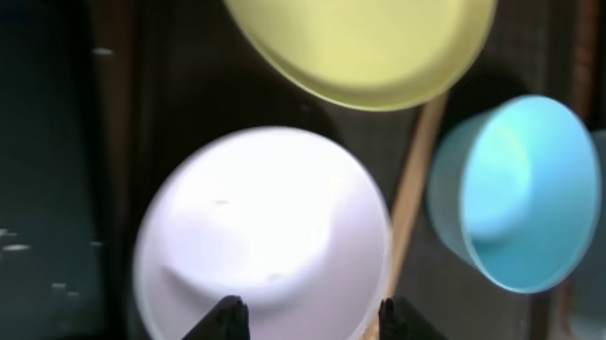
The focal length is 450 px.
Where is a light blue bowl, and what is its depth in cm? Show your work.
Location: (513, 189)
Edge pixels: (447, 134), (590, 239)
Apparent size = sqrt((590 - 447)^2 + (239 - 134)^2) = 177 px
True size: about 11.5 cm
Distance from the camera = focal length * true size / apparent size = 450 * 11.5 / 177 = 29.2 cm
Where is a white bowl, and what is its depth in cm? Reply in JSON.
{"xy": [267, 223], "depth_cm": 24.5}
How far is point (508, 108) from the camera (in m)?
0.261
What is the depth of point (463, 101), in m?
0.302
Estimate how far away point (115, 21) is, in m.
0.210
